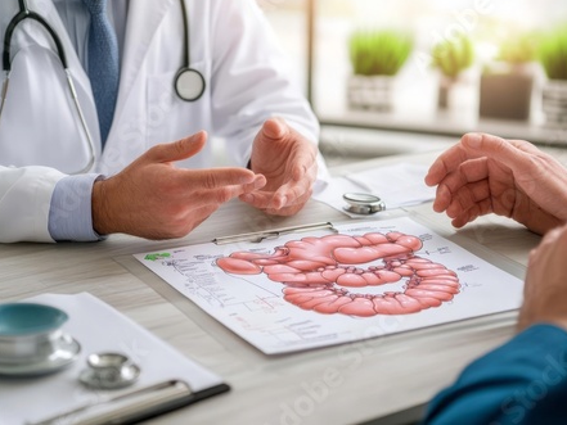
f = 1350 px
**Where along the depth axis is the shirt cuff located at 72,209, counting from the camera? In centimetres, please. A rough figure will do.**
I'd say 143 centimetres.

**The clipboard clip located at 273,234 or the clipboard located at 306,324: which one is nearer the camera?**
Pretty sure it's the clipboard.

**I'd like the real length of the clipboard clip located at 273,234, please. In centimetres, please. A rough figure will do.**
About 13 centimetres.

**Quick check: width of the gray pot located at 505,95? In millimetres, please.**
Probably around 113 millimetres.

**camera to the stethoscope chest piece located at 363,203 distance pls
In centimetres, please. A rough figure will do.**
I'd say 153 centimetres.

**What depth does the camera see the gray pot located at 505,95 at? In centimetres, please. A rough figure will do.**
Estimated at 292 centimetres.

